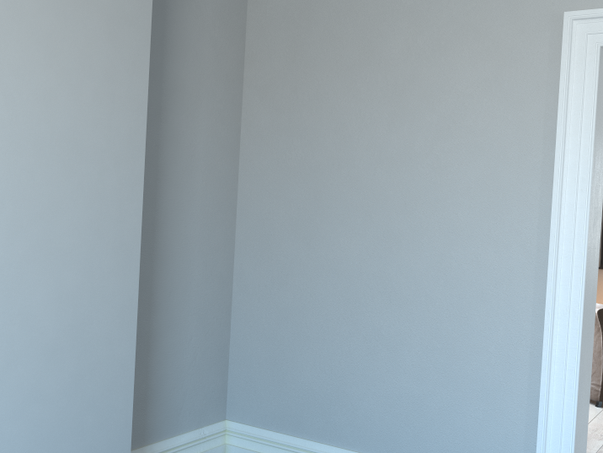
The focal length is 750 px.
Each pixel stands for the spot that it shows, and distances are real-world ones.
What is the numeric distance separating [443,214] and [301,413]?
115 cm

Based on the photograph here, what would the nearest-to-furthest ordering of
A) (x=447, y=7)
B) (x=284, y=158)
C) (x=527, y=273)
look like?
1. (x=527, y=273)
2. (x=447, y=7)
3. (x=284, y=158)

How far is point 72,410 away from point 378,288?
1361mm

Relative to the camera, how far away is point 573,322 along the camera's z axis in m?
2.78

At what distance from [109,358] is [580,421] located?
5.84 ft

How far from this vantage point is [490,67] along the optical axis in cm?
298

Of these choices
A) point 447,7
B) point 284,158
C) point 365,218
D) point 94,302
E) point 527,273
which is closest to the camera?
point 94,302

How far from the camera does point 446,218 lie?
3075 millimetres

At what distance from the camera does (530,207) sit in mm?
2888

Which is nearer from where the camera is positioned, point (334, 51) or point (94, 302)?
point (94, 302)

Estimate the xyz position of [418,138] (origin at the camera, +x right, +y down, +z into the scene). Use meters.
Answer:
(0.50, -0.37, 3.15)

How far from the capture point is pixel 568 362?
2788mm

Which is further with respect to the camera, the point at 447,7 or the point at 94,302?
the point at 447,7

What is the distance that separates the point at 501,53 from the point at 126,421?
2017 millimetres

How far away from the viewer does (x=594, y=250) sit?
287cm

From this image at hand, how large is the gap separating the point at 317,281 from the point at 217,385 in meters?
0.74

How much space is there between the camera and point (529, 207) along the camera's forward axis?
9.48ft

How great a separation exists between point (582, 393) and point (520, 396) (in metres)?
0.23

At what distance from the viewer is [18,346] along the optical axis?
2341mm

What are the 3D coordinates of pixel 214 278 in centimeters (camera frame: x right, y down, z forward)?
(-41, 25, 356)

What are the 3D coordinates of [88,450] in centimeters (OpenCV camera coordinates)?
(-74, 78, 260)

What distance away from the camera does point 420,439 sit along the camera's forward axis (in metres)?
3.12

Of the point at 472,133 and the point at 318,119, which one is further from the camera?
the point at 318,119
